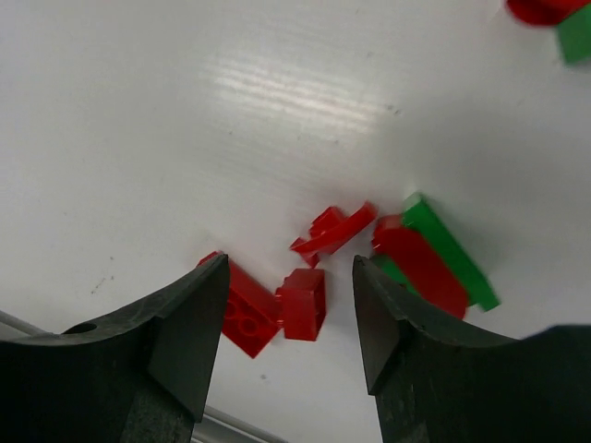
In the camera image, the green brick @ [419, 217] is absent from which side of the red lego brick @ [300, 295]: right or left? left
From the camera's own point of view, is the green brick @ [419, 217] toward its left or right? right
